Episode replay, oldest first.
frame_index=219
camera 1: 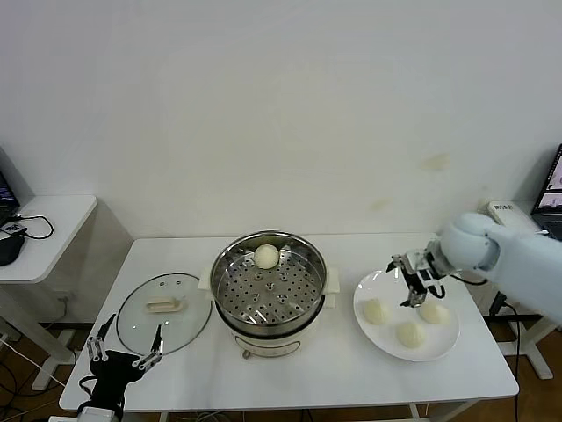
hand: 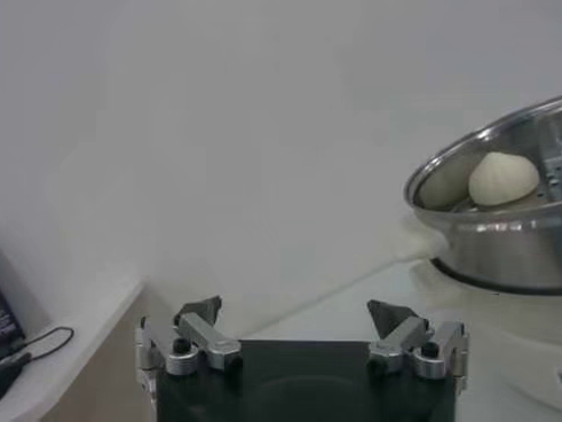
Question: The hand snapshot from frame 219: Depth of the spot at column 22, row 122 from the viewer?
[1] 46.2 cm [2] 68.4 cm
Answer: 2

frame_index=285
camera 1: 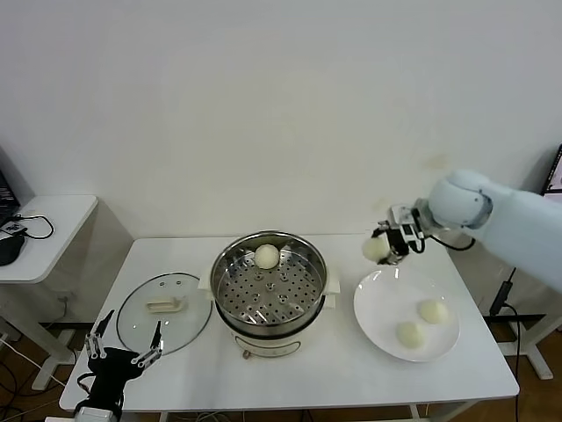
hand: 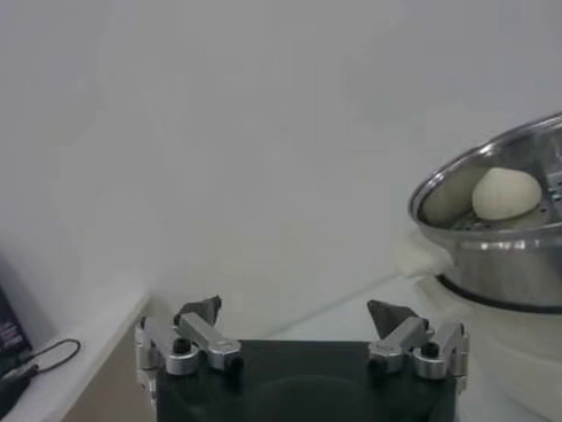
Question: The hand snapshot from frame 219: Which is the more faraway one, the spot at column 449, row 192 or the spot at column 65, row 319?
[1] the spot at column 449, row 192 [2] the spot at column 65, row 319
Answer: 2

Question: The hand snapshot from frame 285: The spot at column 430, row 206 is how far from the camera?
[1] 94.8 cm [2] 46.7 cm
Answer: 2

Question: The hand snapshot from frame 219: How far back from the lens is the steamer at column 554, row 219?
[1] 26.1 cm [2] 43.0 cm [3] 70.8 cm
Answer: 1

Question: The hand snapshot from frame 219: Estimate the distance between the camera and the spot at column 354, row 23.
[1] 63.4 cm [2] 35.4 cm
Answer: 1

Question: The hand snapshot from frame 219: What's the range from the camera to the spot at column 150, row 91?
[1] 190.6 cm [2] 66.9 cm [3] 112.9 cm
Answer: 2

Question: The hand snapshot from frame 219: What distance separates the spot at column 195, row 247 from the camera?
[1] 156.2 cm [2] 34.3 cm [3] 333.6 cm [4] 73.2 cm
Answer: 4

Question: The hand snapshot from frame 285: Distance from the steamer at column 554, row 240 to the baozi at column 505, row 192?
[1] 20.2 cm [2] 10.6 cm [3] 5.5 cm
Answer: 1

